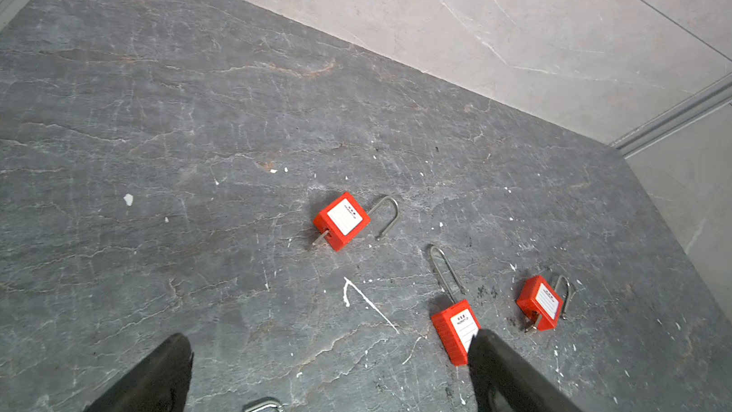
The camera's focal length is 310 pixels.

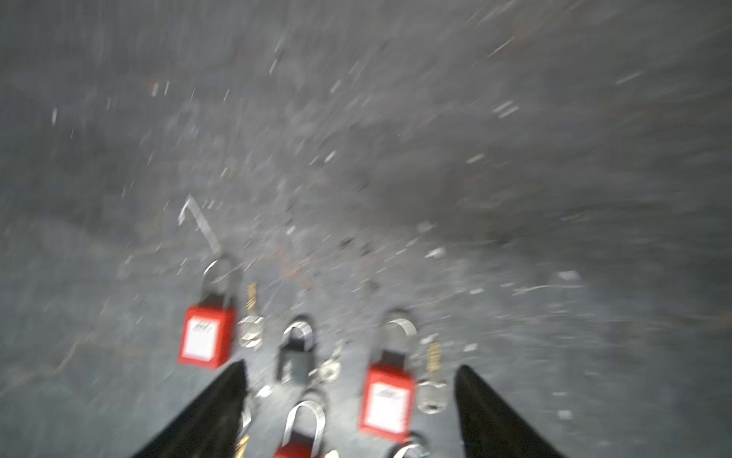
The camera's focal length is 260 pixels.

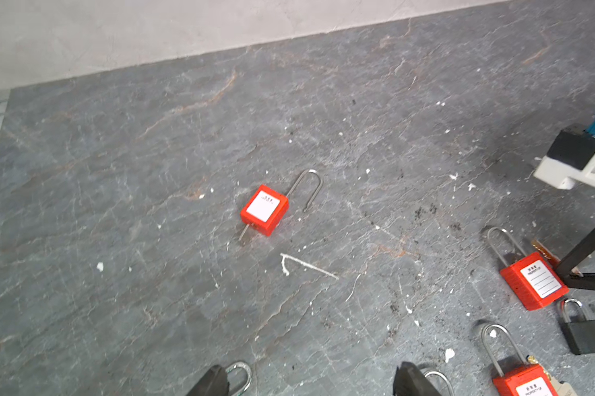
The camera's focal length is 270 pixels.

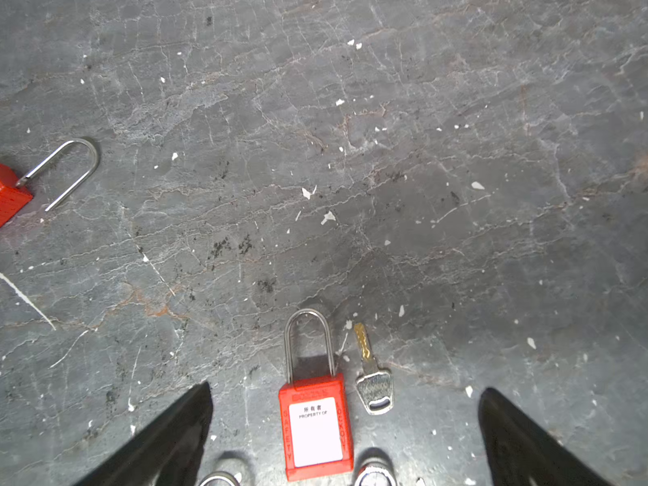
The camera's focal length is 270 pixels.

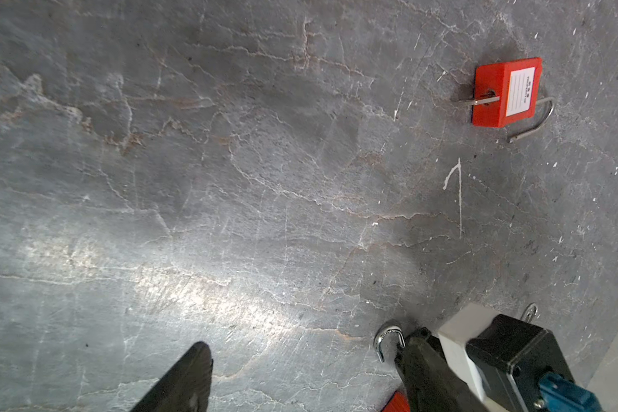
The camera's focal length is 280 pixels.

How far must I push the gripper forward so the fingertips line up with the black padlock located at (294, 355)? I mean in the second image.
The remaining forward travel before the fingers are even with the black padlock located at (294, 355) is 9.8 cm.
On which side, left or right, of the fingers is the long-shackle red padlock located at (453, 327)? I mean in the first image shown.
In the photo, the long-shackle red padlock located at (453, 327) is found to the right of the gripper.
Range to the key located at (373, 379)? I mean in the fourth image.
The camera is separated from the key located at (373, 379) by 17.9 cm.
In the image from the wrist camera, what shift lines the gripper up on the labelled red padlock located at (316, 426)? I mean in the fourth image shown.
In the plane at right angles to the fingers, the tool must move to align with the labelled red padlock located at (316, 426) by 1.5 cm to the left and 7.2 cm down.
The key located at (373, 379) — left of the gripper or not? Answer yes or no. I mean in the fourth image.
no
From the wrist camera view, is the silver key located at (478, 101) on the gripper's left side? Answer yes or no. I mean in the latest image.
no
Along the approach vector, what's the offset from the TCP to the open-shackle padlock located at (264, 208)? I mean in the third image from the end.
The approach-axis offset between the TCP and the open-shackle padlock located at (264, 208) is 22.6 cm.
